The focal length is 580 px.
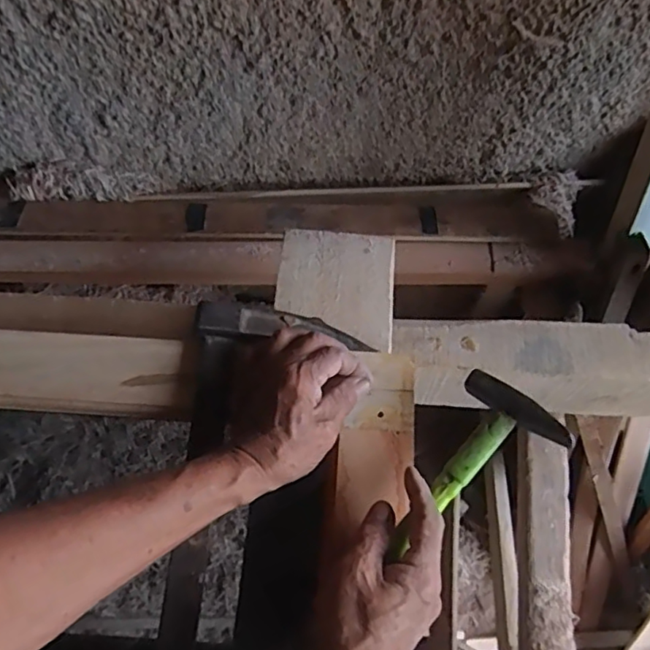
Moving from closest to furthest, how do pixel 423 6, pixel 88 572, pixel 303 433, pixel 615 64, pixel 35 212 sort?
pixel 88 572 < pixel 303 433 < pixel 423 6 < pixel 615 64 < pixel 35 212

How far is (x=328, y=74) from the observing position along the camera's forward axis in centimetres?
67.4

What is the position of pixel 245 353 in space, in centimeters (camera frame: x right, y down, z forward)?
(-6.9, 2.4, 50.1)

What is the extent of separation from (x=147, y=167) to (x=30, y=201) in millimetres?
162

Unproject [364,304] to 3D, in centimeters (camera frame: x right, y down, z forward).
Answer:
(3.8, -2.0, 56.8)

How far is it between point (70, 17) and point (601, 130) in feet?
2.11

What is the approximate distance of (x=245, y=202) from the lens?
0.79 m

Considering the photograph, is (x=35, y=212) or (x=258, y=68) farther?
(x=35, y=212)

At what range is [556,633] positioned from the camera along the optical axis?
1.959 ft

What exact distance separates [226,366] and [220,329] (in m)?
0.04

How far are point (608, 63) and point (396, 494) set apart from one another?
54.2 centimetres

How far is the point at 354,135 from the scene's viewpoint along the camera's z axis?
0.76 m

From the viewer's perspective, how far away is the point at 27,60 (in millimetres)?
659

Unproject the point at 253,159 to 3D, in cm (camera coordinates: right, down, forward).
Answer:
(-9.9, -22.9, 80.4)

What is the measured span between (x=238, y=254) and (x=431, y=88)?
0.31m

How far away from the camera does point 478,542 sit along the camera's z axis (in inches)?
43.47

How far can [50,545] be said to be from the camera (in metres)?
0.34

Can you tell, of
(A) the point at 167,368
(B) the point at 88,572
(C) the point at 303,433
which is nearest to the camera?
(B) the point at 88,572

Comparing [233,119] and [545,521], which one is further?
[233,119]

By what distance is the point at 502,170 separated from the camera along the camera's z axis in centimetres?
81.6

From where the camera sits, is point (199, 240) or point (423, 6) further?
point (199, 240)

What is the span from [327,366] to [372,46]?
390 mm

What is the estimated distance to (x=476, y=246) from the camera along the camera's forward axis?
0.74 m
